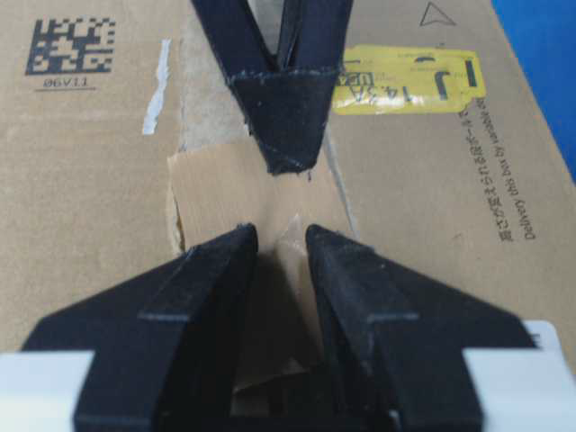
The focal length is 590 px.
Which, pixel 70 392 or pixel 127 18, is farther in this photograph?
pixel 127 18

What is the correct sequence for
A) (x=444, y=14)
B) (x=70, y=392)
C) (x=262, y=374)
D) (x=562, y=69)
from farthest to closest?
(x=562, y=69) → (x=444, y=14) → (x=262, y=374) → (x=70, y=392)

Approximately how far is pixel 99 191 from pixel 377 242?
88 millimetres

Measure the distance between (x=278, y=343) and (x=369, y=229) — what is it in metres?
0.044

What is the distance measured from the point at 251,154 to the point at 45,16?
10.4 centimetres

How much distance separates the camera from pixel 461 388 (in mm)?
69

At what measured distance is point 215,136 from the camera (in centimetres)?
19.6

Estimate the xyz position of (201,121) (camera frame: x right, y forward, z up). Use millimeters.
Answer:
(-28, 199, 35)

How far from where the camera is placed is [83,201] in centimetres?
18.2

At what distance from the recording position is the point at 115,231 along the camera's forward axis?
177mm

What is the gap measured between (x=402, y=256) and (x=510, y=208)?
0.042m

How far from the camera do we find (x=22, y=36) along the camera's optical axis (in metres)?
0.218

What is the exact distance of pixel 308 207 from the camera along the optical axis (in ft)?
0.588

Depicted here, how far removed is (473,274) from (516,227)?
2.4 centimetres

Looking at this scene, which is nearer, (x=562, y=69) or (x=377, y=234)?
(x=377, y=234)

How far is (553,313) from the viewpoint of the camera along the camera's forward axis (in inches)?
6.62

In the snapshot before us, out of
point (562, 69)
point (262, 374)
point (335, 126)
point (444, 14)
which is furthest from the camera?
point (562, 69)

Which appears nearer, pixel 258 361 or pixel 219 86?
pixel 258 361

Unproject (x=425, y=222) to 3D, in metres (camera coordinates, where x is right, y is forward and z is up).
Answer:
(0.044, 0.181, 0.000)

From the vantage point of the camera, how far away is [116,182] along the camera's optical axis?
186mm

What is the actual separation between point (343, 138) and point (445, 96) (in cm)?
4.4

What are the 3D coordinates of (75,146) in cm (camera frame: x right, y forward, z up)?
(-6.9, 19.3, 2.6)

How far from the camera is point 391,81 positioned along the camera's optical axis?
0.693 feet
